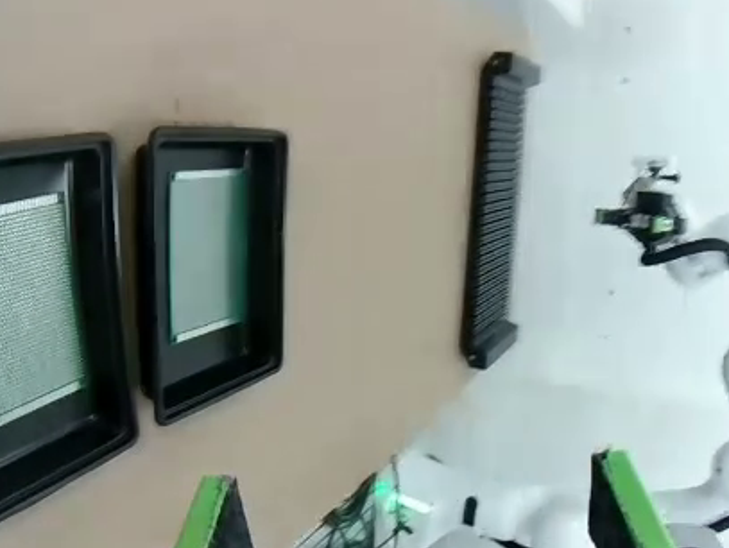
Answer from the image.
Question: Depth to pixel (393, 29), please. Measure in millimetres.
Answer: I'd estimate 648 millimetres.

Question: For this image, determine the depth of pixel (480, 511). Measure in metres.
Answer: Approximately 1.086 metres.

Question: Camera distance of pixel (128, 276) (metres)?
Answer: 0.398 metres from the camera.

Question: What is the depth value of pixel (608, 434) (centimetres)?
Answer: Pixel (608, 434) sits about 204.8 centimetres away.

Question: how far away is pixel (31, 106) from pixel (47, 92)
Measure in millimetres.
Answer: approx 13 millimetres

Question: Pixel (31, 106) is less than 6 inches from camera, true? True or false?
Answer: False.

